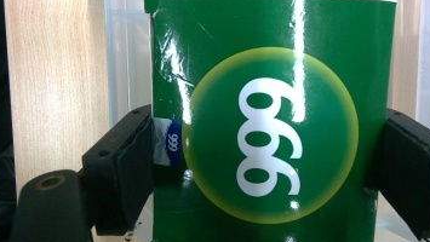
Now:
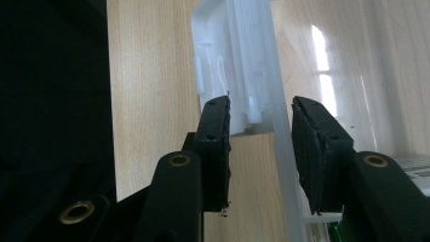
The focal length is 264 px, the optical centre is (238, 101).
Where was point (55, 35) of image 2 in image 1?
out of view
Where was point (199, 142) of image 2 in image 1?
on the gripper
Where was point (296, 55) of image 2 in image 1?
out of view
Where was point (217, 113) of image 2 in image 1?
on the gripper
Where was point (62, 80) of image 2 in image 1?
out of view
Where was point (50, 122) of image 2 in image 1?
out of view
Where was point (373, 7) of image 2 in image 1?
out of view
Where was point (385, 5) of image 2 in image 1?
out of view
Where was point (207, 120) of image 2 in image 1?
on the gripper
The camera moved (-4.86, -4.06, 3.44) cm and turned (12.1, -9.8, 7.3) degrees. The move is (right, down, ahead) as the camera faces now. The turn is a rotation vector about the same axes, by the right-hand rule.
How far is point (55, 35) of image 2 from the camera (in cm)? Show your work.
Match in image 1: out of view, so can't triangulate
Depth ≈ 20.6 cm
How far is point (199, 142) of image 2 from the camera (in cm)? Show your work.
Match in image 1: it moves with the camera, so can't triangulate
Depth ≈ 7.4 cm
